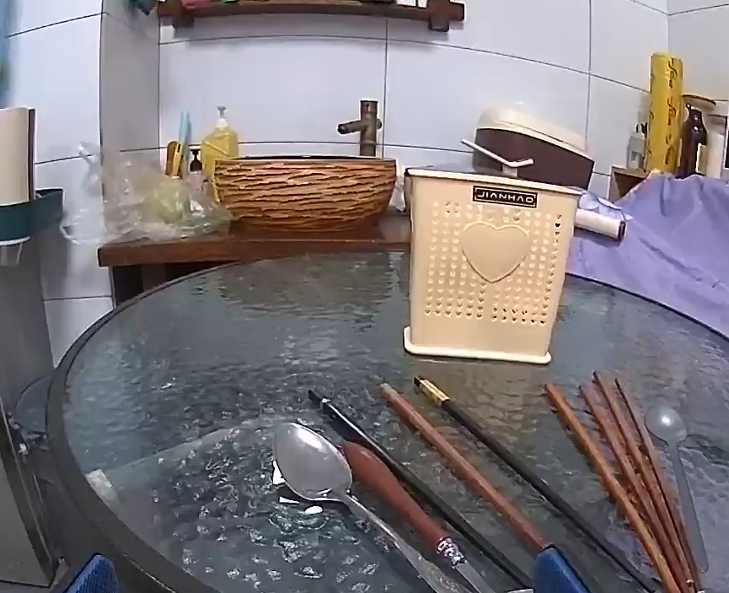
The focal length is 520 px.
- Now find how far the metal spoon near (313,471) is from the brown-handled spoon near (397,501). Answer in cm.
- 4.9 cm
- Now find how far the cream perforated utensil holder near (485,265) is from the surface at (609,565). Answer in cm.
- 26.2 cm
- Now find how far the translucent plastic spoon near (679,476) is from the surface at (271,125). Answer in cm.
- 125.8 cm
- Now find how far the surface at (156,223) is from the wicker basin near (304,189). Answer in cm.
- 30.2 cm
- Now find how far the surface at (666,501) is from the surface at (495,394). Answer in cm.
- 16.0 cm
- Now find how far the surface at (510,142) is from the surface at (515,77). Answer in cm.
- 32.7 cm
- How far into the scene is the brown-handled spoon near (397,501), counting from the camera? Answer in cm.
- 24.1 cm or so.
